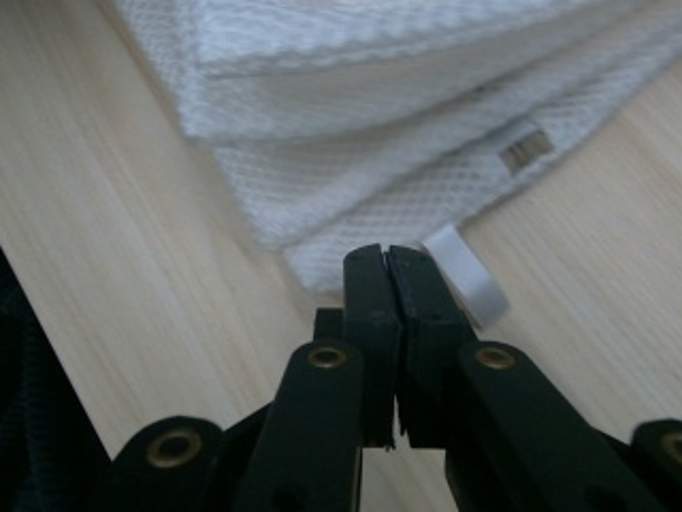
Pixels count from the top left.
the depth at pixel column 431, row 274?
a. 3.8cm
b. 14.4cm
c. 7.4cm
-> c
Given pixel column 429, row 491 and pixel column 192, row 289, return the one farther from the camera.
a. pixel column 429, row 491
b. pixel column 192, row 289
-> b
Which is closer to where the photo was taken from, pixel column 655, row 400 or pixel column 15, row 286?
a. pixel column 15, row 286
b. pixel column 655, row 400
-> b
How far is pixel column 192, row 289 located from the small white tag located at column 467, row 276?
a. 6.1cm
b. 4.3cm
c. 3.1cm
d. 8.6cm
-> d
Does the small white tag located at column 467, row 276 sit beyond the 20cm mark from the camera?
a. Yes
b. No
-> b
Is pixel column 199, row 286 less than 32cm from the camera?
a. Yes
b. No
-> a
Give me the direct distance from pixel column 199, row 286 to pixel column 570, row 240.
a. 3.2cm
b. 1.7cm
c. 6.1cm
d. 11.5cm
-> d
